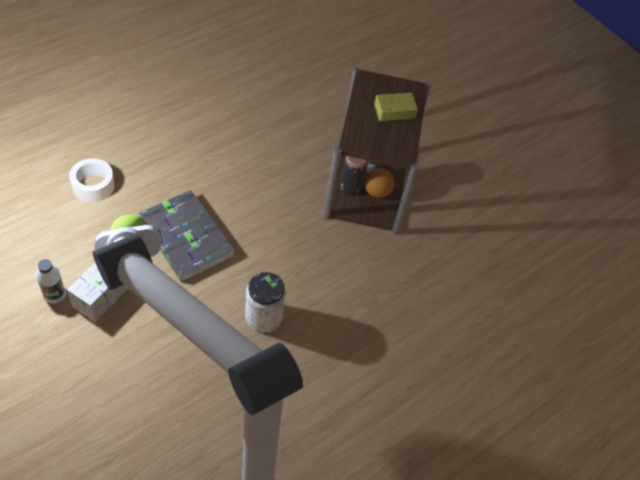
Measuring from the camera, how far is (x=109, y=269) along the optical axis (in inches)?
52.40

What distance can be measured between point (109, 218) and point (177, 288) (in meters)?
0.817

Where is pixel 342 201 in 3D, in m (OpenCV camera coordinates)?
(0.059, -0.101, 2.096)

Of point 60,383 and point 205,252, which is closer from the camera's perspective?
point 60,383

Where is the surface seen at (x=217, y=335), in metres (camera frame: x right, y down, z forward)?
(-0.149, 0.139, 1.168)

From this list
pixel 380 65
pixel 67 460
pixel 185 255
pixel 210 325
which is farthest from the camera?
pixel 380 65

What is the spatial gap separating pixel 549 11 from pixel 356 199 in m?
1.084

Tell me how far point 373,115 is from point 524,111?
656 millimetres

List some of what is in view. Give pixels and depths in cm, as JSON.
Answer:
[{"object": "bottle", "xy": [50, 281], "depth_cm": 179.0}]

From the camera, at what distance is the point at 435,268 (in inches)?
79.73

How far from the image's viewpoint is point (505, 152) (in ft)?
7.470

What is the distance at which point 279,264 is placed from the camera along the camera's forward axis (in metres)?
1.985

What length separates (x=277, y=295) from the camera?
1.774 m

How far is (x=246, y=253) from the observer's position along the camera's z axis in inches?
78.49

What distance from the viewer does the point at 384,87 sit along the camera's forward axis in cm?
199.6

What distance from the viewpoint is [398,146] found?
1.888 meters

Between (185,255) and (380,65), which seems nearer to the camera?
(185,255)

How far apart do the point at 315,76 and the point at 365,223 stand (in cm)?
55.1
